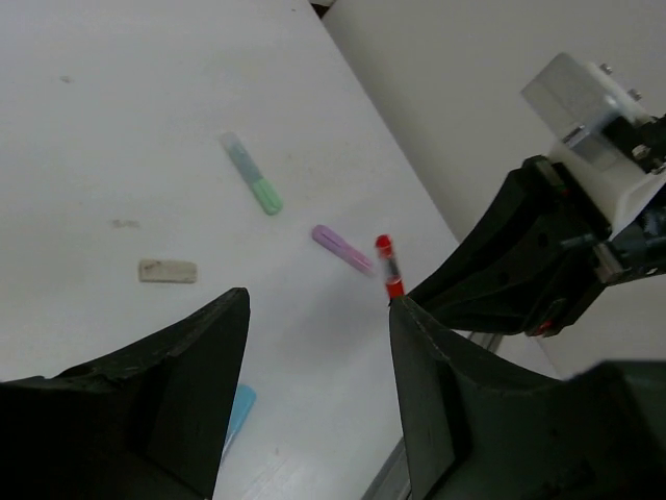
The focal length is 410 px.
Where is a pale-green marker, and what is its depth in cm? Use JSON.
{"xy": [266, 197], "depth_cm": 51.5}
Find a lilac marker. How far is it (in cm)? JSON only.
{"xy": [325, 234], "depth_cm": 55.6}
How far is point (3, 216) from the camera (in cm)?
33.9
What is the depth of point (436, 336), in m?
0.098
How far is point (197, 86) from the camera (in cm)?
52.9
